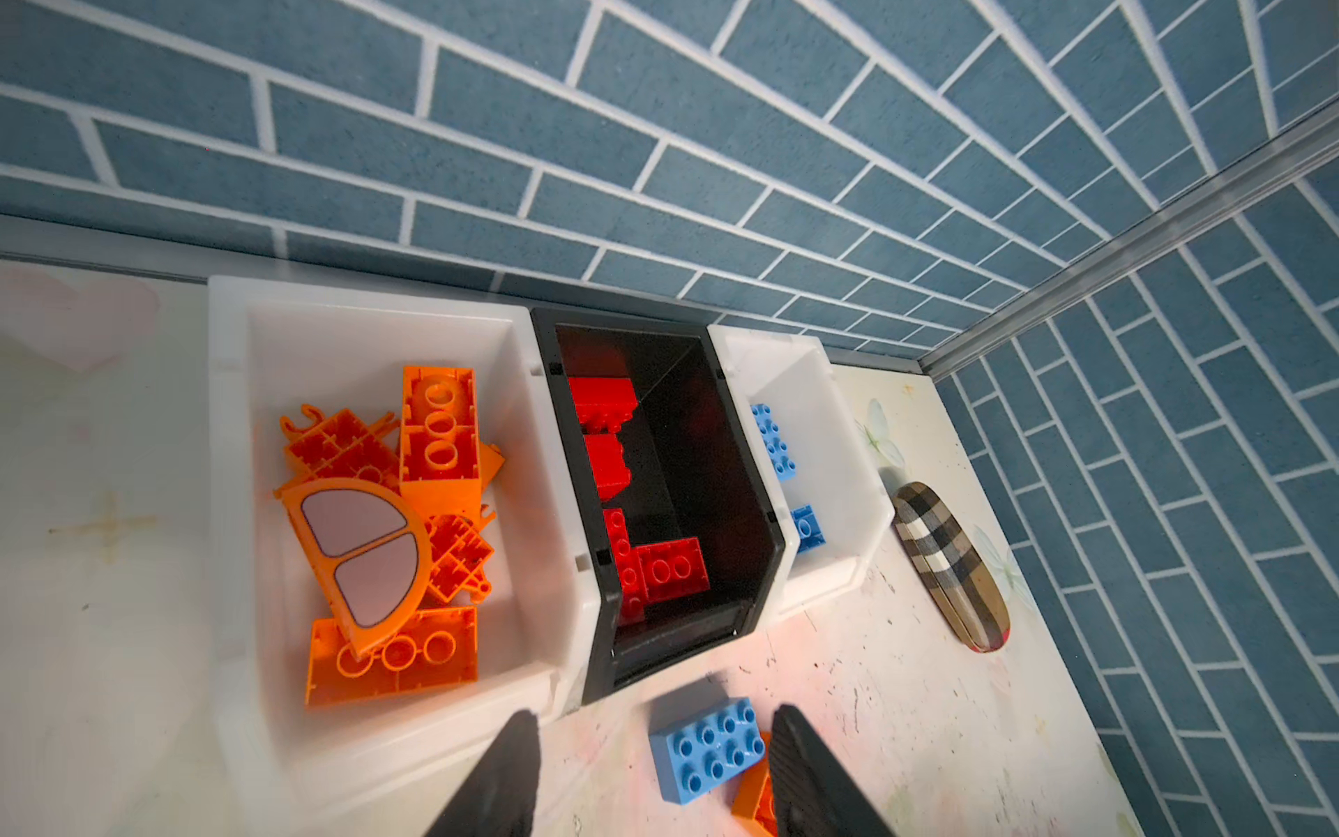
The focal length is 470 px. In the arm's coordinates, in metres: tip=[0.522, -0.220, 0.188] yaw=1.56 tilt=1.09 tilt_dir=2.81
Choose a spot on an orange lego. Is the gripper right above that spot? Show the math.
Orange lego: pixel (429, 655)
Spot straight below the gripper: (487, 727)
Gap right in the picture ≈ -0.025 m
Gap up in the picture ≈ 0.027 m
Picture right, in the arm's axes = (cos(yaw), sin(yaw)) = (cos(1.56), sin(1.56)) = (0.011, 1.000)
Picture up, in the arm's axes = (-sin(yaw), cos(yaw)) = (-1.000, 0.011)
Move = gap right * picture right + gap up * picture up = -0.025 * (0.011, 1.000) + 0.027 * (-1.000, 0.011) = (-0.027, -0.025) m
Goal = tip + move = (0.522, -0.220) + (-0.027, -0.025) = (0.495, -0.245) m
Length of the move = sqrt((-0.027)^2 + (-0.025)^2) = 0.037 m
Lined up (within 0.02 m)? 0.037 >= 0.02, so no
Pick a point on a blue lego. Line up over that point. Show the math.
Blue lego: pixel (704, 748)
Spot straight below the gripper: (487, 727)
Gap right in the picture ≈ 0.124 m
Gap up in the picture ≈ -0.008 m
Picture right, in the arm's axes = (cos(yaw), sin(yaw)) = (cos(1.56), sin(1.56)) = (0.011, 1.000)
Picture up, in the arm's axes = (-sin(yaw), cos(yaw)) = (-1.000, 0.011)
Move = gap right * picture right + gap up * picture up = 0.124 * (0.011, 1.000) + (-0.008) * (-1.000, 0.011) = (0.009, 0.124) m
Goal = tip + move = (0.522, -0.220) + (0.009, 0.124) = (0.531, -0.096) m
Length of the move = sqrt(0.009^2 + 0.124^2) = 0.124 m
Lined up before moving (within 0.02 m)? 0.124 >= 0.02, so no
